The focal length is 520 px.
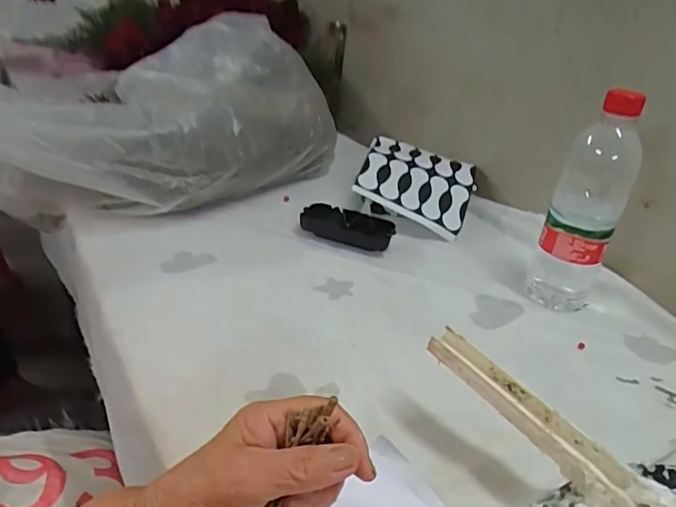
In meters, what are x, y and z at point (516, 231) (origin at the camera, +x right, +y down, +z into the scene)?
(0.232, -0.029, 0.676)

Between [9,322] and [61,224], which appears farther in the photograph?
[9,322]

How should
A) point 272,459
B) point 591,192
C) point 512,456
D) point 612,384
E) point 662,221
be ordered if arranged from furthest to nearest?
point 662,221 → point 591,192 → point 612,384 → point 512,456 → point 272,459

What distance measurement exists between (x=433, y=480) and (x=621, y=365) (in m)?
0.238

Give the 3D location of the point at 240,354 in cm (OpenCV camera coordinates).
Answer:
(-8.2, 8.4, 43.6)

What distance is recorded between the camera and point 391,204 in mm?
635

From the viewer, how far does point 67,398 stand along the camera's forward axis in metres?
1.203

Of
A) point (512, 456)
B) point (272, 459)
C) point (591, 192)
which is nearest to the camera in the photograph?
point (272, 459)

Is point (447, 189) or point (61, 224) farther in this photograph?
point (447, 189)

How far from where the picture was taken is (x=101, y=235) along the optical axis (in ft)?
1.878

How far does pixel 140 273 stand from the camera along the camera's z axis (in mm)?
501

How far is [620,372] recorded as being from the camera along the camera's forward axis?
0.472 m

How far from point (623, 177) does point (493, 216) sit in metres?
0.227

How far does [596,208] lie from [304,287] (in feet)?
0.978

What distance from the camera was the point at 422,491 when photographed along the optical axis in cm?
34.3

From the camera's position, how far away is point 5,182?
54.7 centimetres

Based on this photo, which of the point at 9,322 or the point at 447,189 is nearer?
the point at 447,189

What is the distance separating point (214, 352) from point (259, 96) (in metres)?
0.372

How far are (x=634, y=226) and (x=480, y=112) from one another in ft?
0.848

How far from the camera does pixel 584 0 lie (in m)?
0.582

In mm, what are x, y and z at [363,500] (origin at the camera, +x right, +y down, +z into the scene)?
(16, 158, 334)

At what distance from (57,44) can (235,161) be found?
2.668 feet

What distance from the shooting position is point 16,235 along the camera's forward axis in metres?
1.422
